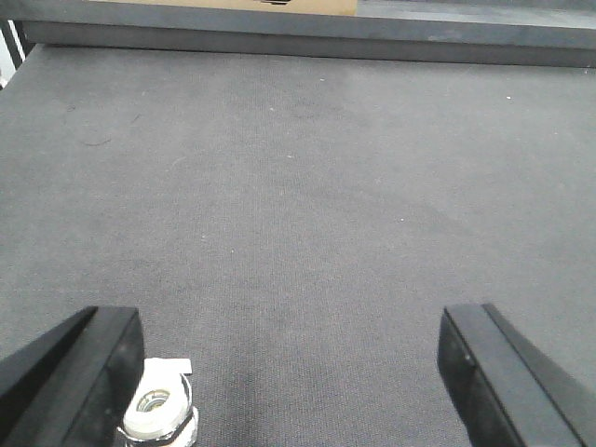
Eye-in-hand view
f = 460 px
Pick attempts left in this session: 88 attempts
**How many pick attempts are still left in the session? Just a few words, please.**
88 attempts

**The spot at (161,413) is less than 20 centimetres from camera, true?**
No.

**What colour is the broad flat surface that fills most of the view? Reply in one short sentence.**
The surface is dark grey.

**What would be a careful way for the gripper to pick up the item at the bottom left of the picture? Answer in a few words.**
Grip its sides gently

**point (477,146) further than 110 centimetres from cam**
No.

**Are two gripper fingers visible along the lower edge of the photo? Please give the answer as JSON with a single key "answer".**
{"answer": "yes"}

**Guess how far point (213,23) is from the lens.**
Roughly 76.5 centimetres.

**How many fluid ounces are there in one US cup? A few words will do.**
8 fluid ounces

